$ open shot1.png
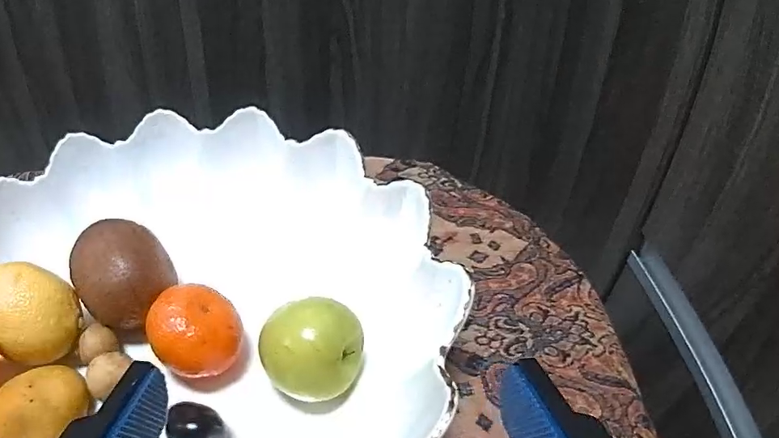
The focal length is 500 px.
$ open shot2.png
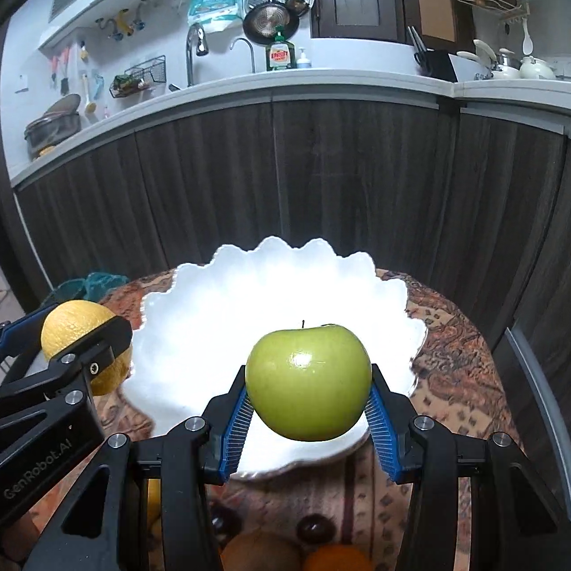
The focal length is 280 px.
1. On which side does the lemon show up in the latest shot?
Left
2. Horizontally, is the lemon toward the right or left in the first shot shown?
Left
